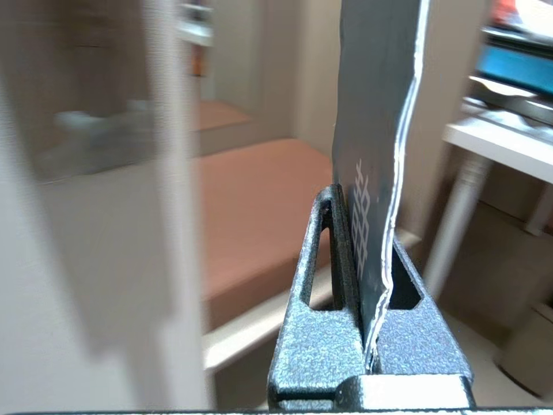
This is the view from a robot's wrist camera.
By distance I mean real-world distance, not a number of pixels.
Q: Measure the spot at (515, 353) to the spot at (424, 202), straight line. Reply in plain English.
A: The segment joining the spot at (515, 353) and the spot at (424, 202) has a length of 55.8 centimetres.
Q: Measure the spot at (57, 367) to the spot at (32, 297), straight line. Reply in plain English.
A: The segment joining the spot at (57, 367) and the spot at (32, 297) has a length of 7.1 centimetres.
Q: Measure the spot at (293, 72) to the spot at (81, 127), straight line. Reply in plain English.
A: The segment joining the spot at (293, 72) and the spot at (81, 127) has a length of 92.0 centimetres.
